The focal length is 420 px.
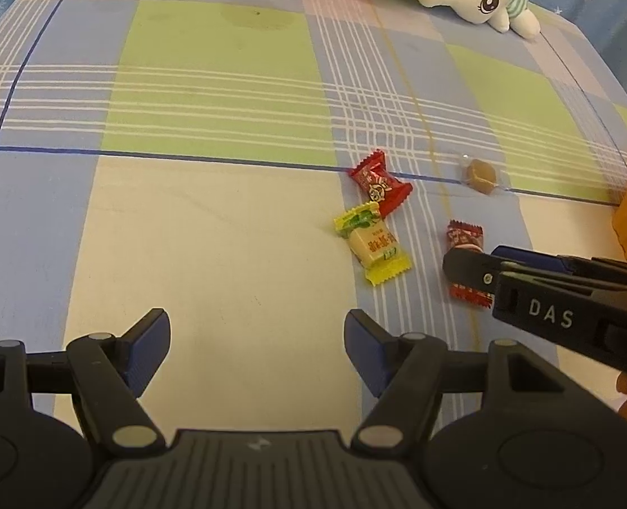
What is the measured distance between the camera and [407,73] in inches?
12.90

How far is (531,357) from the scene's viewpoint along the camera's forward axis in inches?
3.43

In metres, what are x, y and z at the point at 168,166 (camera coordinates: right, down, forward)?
(-0.083, -0.050, 0.229)

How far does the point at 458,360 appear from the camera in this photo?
96mm

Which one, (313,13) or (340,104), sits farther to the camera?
(313,13)

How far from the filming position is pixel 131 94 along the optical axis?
24.4 centimetres

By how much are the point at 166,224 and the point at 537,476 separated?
20.4 centimetres

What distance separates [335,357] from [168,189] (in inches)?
5.04

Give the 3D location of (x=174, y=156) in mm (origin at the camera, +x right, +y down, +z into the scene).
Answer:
(-81, -58, 233)

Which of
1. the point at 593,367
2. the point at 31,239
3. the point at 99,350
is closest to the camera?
the point at 99,350

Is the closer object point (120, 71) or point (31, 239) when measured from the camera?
point (31, 239)

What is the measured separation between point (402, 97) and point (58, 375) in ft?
0.992

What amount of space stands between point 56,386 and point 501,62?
469mm

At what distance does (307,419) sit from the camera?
0.626ft

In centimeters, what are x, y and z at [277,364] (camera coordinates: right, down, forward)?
(-1.6, 5.3, 19.9)

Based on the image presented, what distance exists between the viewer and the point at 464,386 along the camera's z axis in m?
0.093

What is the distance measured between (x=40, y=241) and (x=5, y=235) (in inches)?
0.91

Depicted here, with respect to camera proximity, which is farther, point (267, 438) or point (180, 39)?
point (180, 39)

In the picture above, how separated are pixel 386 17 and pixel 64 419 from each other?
1.373 feet

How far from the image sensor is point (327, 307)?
0.716 feet

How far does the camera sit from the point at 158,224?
21.3 centimetres

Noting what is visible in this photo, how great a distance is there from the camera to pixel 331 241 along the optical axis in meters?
0.236

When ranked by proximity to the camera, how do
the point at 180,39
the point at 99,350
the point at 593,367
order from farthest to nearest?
the point at 180,39 → the point at 593,367 → the point at 99,350
